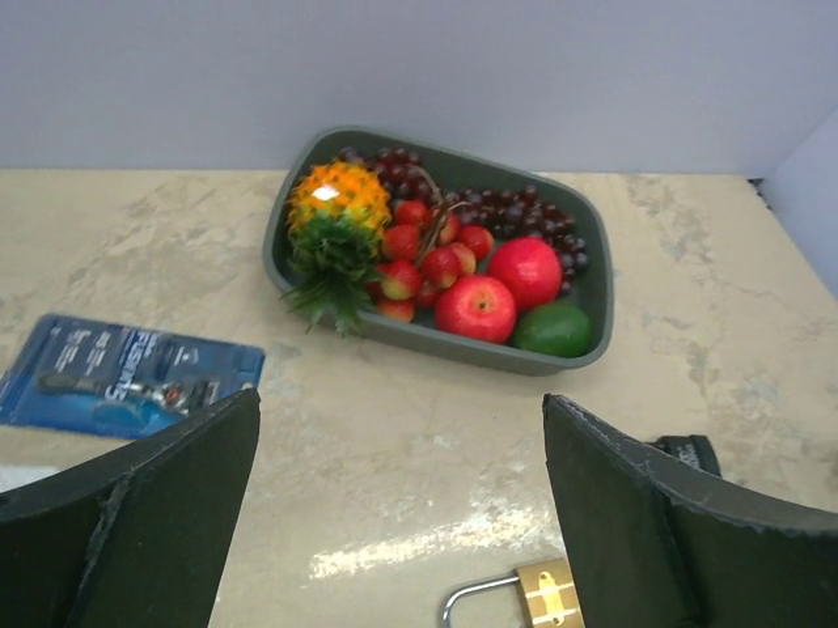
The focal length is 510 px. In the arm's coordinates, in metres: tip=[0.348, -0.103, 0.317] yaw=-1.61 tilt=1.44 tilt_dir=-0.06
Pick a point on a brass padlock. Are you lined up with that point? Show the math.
Brass padlock: at (545, 582)
Spot straight below the gripper: (338, 565)
Error right in the picture ≈ 0.167 m
Error up in the picture ≈ -0.011 m
Picture right, in the arm's axes = (cos(yaw), sin(yaw)) = (cos(-1.61), sin(-1.61)) = (-0.039, -0.999)
Picture up, in the arm's axes = (-sin(yaw), cos(yaw)) = (0.999, -0.039)
Move = error right · picture right + error up · picture up = 0.167 · (-0.039, -0.999) + (-0.011) · (0.999, -0.039) = (-0.018, -0.166) m
New position = tip + move = (0.348, -0.103) + (-0.018, -0.166) = (0.330, -0.269) m
Distance to move = √((-0.018)² + (-0.166)²) = 0.167 m
Lined up (within 0.02 m)? 0.167 ≥ 0.02, so no
